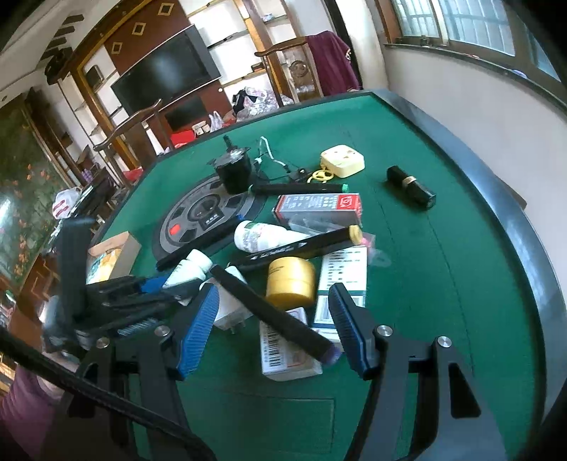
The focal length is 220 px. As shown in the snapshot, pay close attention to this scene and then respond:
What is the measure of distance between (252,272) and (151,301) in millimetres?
108

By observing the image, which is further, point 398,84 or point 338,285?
point 398,84

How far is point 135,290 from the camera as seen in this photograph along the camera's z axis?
0.217 meters

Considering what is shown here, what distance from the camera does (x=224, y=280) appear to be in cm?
18.3

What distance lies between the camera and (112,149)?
2.145m

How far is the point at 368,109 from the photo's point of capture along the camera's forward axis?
0.406 m

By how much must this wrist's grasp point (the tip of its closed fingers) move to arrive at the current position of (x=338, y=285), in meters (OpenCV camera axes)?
(0.032, -0.011, -0.024)

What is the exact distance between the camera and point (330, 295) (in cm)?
10.7

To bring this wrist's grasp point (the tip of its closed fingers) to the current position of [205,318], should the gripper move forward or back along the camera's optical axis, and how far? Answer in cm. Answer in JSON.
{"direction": "back", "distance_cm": 3.5}

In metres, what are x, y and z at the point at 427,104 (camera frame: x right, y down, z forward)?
(1.014, -0.850, 0.972)

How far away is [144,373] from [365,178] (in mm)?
286

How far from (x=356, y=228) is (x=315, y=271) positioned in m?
0.052

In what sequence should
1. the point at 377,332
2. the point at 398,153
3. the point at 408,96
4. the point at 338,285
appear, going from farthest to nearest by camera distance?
the point at 408,96 > the point at 398,153 > the point at 338,285 > the point at 377,332

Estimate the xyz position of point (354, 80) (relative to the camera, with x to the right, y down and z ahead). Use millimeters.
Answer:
(416, -784, 856)

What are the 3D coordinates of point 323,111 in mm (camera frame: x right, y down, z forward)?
(125, -304, 469)

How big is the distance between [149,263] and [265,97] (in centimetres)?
170.1

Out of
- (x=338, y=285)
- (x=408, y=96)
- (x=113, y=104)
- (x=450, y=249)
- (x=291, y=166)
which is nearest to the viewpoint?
(x=338, y=285)

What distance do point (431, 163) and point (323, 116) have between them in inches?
11.67

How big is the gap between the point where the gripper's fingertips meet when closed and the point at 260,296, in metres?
0.031

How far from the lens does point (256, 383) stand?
14.5 cm

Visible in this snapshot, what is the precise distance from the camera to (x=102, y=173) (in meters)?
2.352

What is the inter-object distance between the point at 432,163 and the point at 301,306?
25.9 centimetres

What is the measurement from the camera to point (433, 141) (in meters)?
0.250

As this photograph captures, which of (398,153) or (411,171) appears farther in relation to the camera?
(398,153)

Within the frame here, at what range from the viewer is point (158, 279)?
0.232m

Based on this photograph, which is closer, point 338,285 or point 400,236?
point 338,285

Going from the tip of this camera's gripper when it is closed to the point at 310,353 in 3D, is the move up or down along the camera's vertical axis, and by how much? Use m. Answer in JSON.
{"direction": "down", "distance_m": 0.032}
